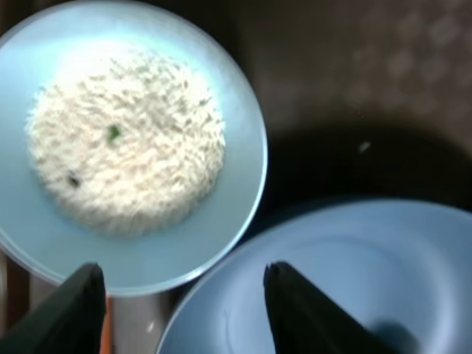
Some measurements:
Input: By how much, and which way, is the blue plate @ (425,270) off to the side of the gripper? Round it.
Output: Right 13 cm
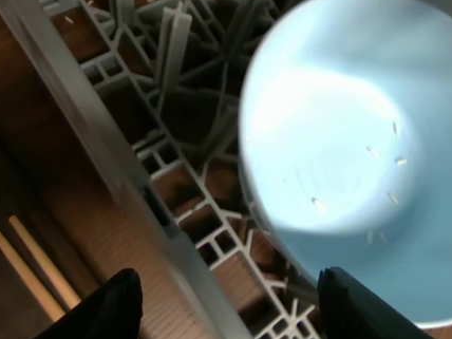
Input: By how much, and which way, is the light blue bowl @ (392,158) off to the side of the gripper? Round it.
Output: Right 8 cm
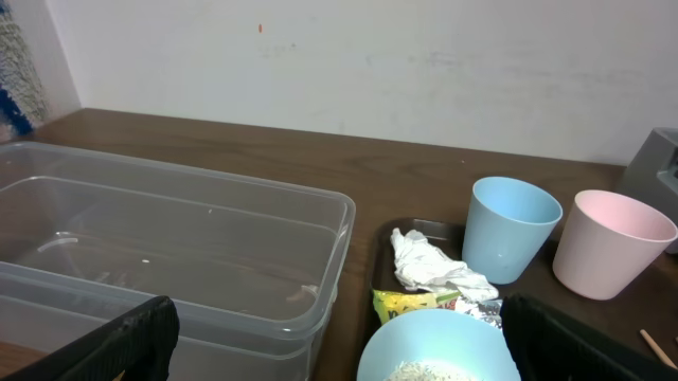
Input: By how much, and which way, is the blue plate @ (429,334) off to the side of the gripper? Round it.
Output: Right 6 cm
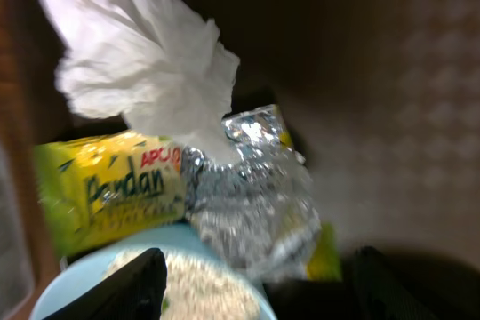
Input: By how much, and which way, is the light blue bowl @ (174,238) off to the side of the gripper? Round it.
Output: Left 4 cm
